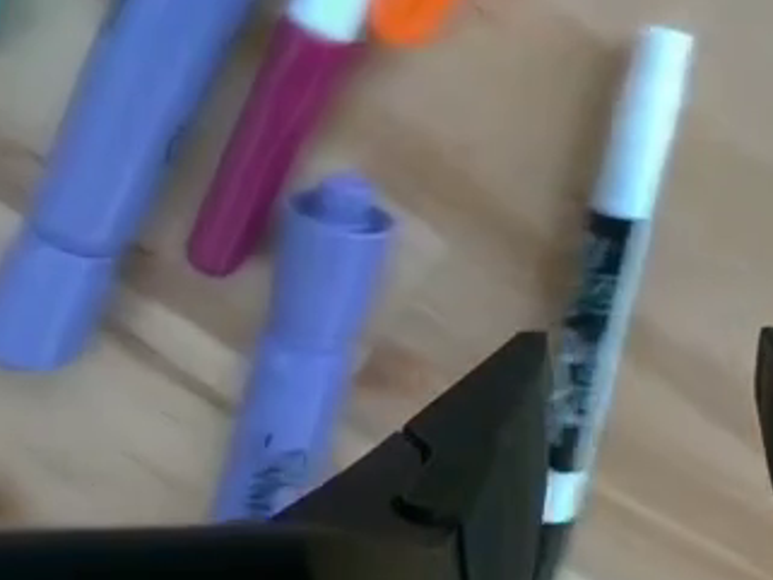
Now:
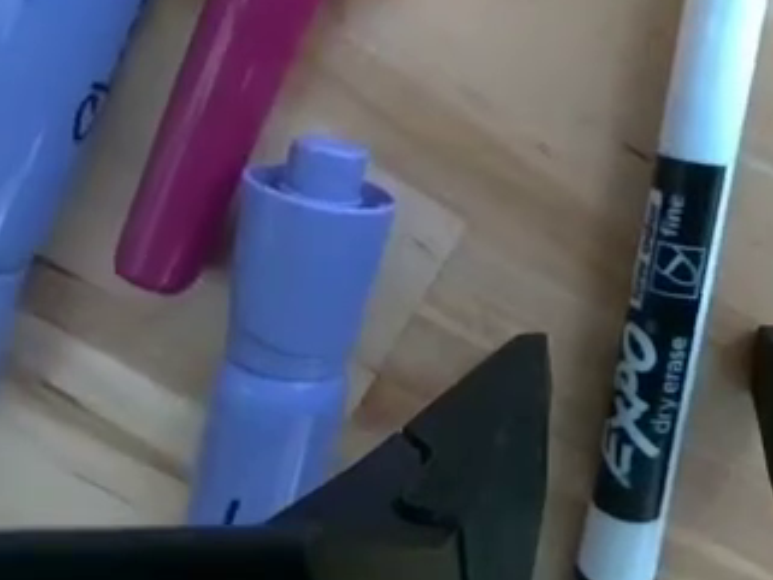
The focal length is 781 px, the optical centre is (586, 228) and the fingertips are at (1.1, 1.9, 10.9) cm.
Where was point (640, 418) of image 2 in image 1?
[569, 397]
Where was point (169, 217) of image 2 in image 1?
[227, 225]
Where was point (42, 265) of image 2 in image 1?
[134, 249]
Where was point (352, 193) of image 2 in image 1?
[363, 218]
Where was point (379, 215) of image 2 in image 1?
[384, 238]
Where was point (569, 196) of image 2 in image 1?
[526, 225]
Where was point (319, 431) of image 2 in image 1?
[331, 389]
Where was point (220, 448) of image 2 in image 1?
[260, 399]
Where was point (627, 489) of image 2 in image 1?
[558, 448]
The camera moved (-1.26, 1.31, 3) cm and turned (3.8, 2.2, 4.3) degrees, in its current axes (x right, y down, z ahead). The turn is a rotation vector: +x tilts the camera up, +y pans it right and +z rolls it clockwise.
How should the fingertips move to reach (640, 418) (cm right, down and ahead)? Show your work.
In image 1: (569, 397)
Lens distortion: small
With the camera's turn undone = (569, 397) rotated by (-3.8, -2.2, -4.3) degrees = (553, 454)
Parallax in x = 553 − 640 = -87 px
Pixels from centre = 553 − 586 = -33 px
Depth = (focal length × move right − pixels from centre × move ahead) / parallax = (781 × (-1.26) − (-33) × 3) / (-87) = (-984.06 − (-99)) / (-87) = -885.06 / (-87) = 10.2 cm
Right of the camera = (x − centre x) × depth / focal length = (640 − 586) × 10.2 / 781 = 0.7 cm
Down from the camera = (y − centre y) × depth / focal length = (418 − 228) × 10.2 / 781 = 2.5 cm
From the fingertips = (right, down, depth) − fingertips = (0.7, 2.5, 10.2) − (1.1, 1.9, 10.9) = (-0.4, 0.6, -0.7) cm
Between the fingers? yes
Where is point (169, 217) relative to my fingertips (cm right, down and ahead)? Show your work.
In image 1: (227, 225)
Lens distortion: small
With the camera's turn undone = (227, 225) rotated by (-3.8, -2.2, -4.3) degrees = (192, 306)
Parallax in y = 306 − 217 = 89 px
Pixels from centre = 306 − 228 = 78 px
Depth = (focal length × move down − pixels from centre × move ahead) / parallax = (781 × 1.31 − 78 × 3) / 89 = (1023.11 − 234) / 89 = 789.11 / 89 = 8.9 cm
Right of the camera = (x − centre x) × depth / focal length = (169 − 586) × 8.9 / 781 = -4.8 cm
Down from the camera = (y − centre y) × depth / focal length = (217 − 228) × 8.9 / 781 = -0.1 cm
From the fingertips = (right, down, depth) − fingertips = (-4.8, -0.1, 8.9) − (1.1, 1.9, 10.9) = (-5.9, -2.0, -2.0) cm
Between the fingers? no
